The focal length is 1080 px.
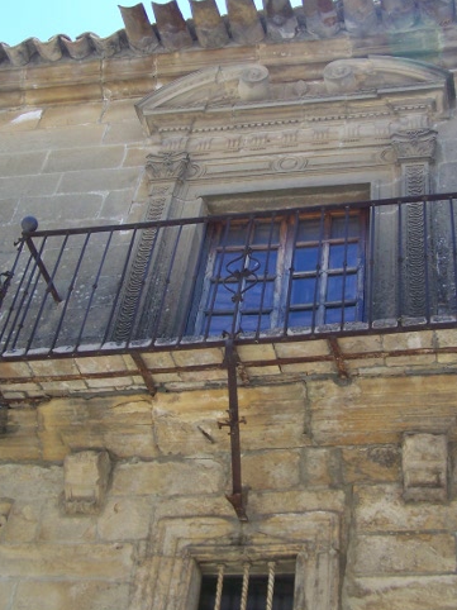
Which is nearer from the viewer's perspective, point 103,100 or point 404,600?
point 404,600

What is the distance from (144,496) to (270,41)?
4052 mm

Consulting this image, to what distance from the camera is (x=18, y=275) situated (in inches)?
278

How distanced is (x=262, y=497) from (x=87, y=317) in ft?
6.02

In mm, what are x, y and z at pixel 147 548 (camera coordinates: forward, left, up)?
(5242, 390, -1175)

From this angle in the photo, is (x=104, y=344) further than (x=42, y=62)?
No

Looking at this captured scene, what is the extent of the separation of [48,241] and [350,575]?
3350 millimetres

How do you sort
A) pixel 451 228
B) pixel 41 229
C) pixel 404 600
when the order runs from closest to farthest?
1. pixel 404 600
2. pixel 451 228
3. pixel 41 229

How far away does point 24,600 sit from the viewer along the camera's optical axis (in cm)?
518

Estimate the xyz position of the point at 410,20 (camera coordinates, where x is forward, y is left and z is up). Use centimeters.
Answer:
(792, -135, 211)

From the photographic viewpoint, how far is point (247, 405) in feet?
18.0

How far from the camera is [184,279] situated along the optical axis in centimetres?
664

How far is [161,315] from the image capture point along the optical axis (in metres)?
6.28

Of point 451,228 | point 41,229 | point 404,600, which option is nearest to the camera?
point 404,600

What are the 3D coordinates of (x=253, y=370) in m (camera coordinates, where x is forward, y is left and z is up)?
(5.37, -0.13, -0.32)

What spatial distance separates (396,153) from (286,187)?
0.76 metres

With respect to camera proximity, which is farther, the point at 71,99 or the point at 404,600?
the point at 71,99

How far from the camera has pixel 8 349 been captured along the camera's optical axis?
5754mm

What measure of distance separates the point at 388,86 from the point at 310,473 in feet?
10.9

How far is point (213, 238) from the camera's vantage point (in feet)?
23.4

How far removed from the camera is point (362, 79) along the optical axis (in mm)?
7724

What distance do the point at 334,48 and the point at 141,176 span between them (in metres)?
1.78

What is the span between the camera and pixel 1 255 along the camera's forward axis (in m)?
7.26
